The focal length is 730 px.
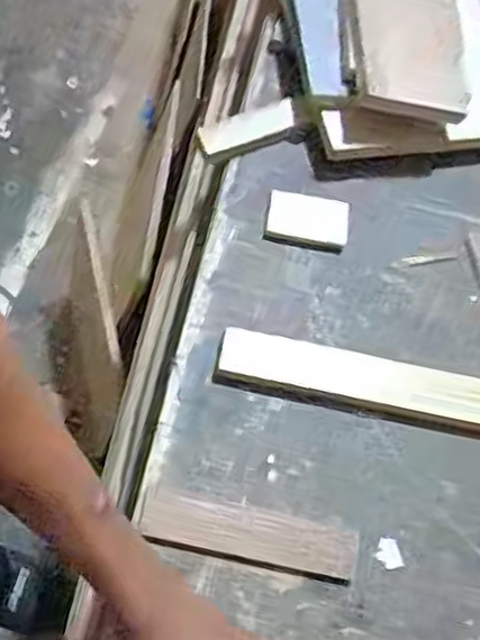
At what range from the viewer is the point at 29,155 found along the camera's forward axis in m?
1.75

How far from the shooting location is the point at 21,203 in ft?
5.51

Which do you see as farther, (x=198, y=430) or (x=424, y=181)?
(x=424, y=181)

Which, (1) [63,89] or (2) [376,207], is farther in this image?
(1) [63,89]

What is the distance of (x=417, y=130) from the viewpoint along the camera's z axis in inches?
28.37

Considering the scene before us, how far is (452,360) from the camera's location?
693mm

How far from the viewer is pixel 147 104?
1755mm

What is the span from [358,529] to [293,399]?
12.0 centimetres

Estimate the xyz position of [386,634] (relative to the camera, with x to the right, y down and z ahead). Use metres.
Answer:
(0.114, 0.248, 0.582)

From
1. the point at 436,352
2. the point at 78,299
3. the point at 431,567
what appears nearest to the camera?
the point at 431,567

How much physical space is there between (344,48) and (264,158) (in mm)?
130

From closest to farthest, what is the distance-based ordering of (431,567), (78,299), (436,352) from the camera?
1. (431,567)
2. (436,352)
3. (78,299)

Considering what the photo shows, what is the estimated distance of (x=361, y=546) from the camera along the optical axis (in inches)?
23.76

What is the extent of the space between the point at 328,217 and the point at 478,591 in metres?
0.36

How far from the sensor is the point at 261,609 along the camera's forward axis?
57.8cm

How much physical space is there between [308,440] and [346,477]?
4.4 cm

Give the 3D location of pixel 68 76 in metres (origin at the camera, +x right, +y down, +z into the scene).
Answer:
(-0.425, -0.601, 1.767)

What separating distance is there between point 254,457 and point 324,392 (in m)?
0.09

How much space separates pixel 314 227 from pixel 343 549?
299 mm

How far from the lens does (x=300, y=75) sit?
767 mm

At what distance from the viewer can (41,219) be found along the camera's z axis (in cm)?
167.4

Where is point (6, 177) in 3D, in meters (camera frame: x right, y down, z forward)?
(-0.564, -0.343, 1.710)

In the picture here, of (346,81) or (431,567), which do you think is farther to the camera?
(346,81)
